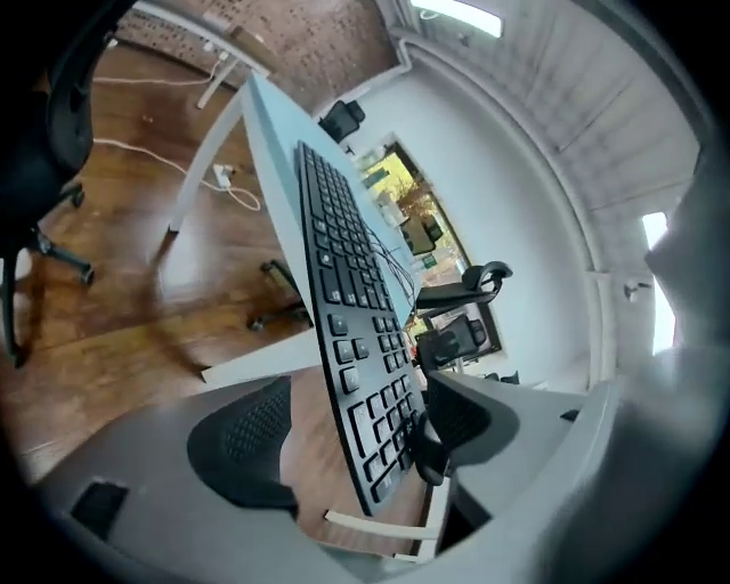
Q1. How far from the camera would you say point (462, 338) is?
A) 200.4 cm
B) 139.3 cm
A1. A) 200.4 cm

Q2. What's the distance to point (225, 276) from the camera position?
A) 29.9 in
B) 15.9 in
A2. A) 29.9 in

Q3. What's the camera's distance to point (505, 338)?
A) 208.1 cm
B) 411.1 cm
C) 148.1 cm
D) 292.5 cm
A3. A) 208.1 cm

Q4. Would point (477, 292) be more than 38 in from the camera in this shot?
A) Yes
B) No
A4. B) No

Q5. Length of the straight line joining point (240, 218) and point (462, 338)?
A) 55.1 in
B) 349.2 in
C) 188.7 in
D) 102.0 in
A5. D) 102.0 in

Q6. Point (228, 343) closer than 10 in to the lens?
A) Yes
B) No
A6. B) No

